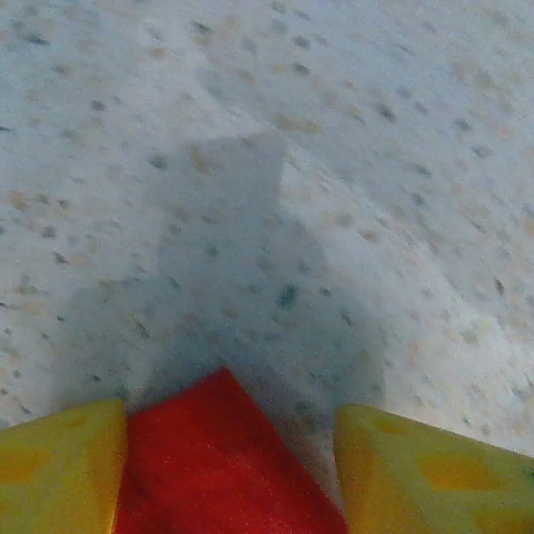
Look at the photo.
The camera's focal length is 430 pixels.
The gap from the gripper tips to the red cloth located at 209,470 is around 1.0 cm.
